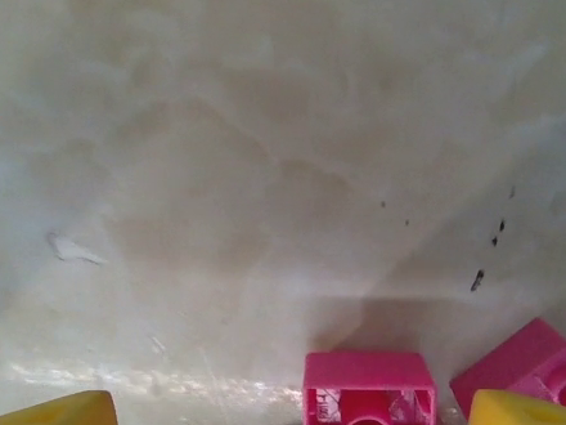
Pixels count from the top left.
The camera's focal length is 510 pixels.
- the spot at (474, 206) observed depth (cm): 13.4
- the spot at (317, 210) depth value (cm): 13.7
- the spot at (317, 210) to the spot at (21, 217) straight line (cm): 8.4
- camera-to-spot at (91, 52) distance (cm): 13.6
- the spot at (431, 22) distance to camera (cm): 12.8
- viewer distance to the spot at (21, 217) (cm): 14.4
